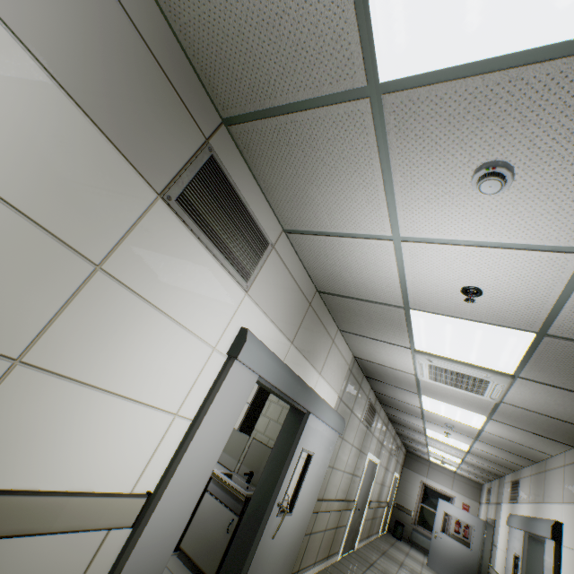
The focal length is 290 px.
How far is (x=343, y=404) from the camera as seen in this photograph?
4.85 metres

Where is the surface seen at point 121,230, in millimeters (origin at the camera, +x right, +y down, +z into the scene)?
(-843, -290, 1462)

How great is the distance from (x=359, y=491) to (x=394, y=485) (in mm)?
6780

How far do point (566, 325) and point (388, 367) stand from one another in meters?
2.69

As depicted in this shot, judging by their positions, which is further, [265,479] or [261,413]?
[261,413]

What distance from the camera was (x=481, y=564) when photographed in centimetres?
883

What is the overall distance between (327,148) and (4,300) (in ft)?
5.57

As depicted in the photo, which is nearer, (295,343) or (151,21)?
(151,21)

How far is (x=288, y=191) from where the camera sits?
2129 millimetres

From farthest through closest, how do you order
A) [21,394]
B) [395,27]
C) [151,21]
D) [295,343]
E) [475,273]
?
[295,343]
[475,273]
[151,21]
[21,394]
[395,27]

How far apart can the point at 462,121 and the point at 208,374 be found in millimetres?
2118

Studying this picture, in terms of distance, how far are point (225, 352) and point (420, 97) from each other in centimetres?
197

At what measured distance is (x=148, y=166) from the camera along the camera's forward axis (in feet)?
4.99

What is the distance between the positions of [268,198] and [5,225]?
1.59m

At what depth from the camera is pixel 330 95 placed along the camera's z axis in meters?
1.43

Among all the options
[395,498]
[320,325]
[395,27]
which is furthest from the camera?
[395,498]

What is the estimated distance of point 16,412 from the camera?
1.23 m

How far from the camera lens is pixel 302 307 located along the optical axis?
314 centimetres

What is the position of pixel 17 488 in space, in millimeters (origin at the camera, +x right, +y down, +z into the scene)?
(-1198, 895, 1275)

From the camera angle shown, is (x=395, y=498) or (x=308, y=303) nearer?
(x=308, y=303)

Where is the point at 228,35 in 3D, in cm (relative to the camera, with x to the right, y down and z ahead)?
(-28, -122, 139)

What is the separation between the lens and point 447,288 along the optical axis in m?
2.27

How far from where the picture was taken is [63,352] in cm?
134
